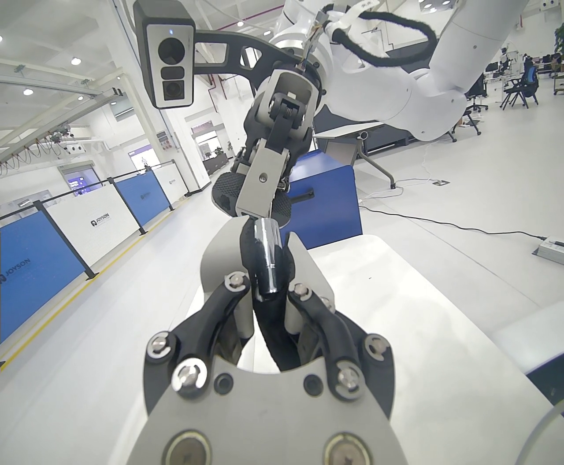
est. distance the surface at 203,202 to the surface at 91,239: 234 centimetres
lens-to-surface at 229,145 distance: 706 centimetres
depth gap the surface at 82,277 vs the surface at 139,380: 167 centimetres
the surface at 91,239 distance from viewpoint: 305 centimetres
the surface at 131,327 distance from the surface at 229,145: 665 centimetres
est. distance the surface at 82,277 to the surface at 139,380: 253 centimetres
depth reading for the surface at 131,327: 160 centimetres
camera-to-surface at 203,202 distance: 493 centimetres
